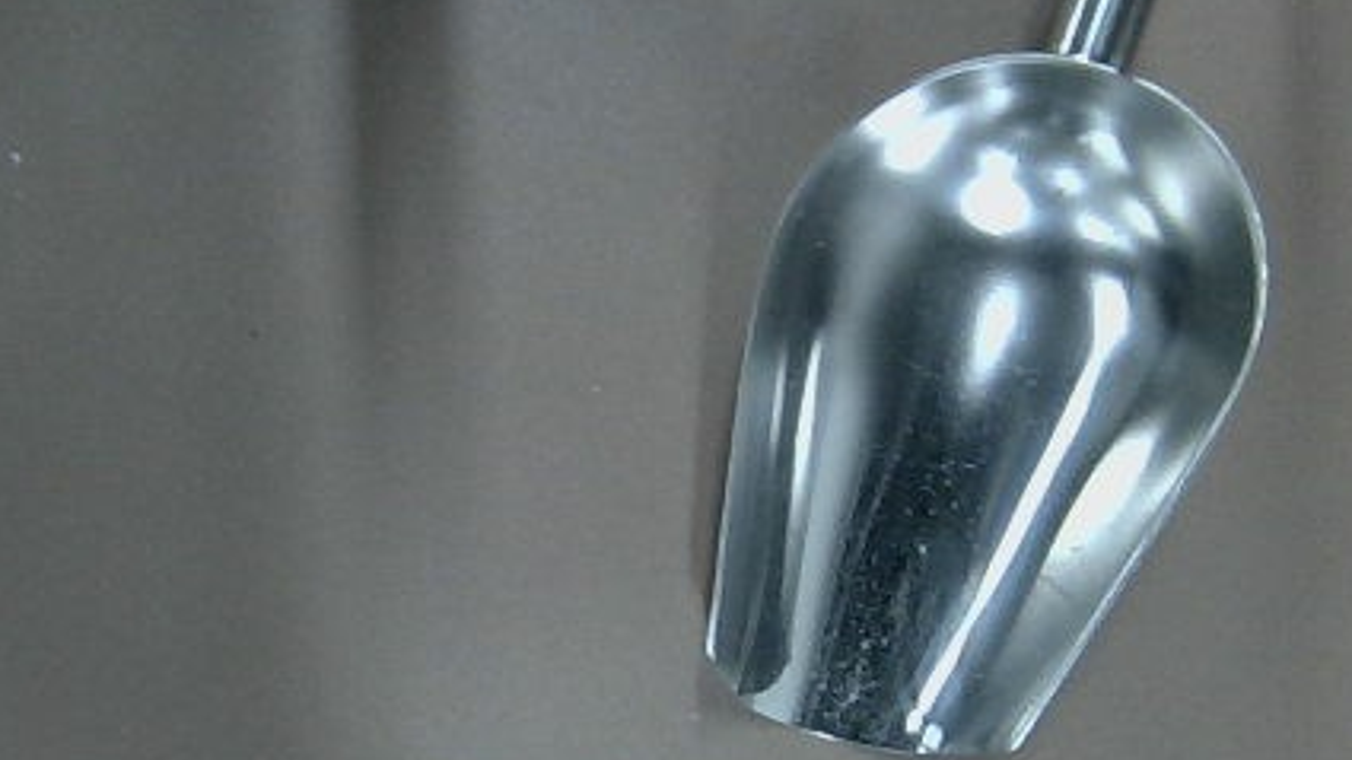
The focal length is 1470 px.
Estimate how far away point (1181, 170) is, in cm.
28.4
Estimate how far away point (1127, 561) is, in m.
0.307
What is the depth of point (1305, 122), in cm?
32.2
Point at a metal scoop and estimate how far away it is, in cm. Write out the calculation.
Position in the image: (1010, 313)
Opposite edges: (797, 192), (1258, 326)
Size in the image = sqrt((1258 - 797)^2 + (326 - 192)^2) = 480 px
True size ≈ 9.4 cm
Depth = focal length * true size / size in the image = 1470 * 9.4 / 480 = 28.8 cm
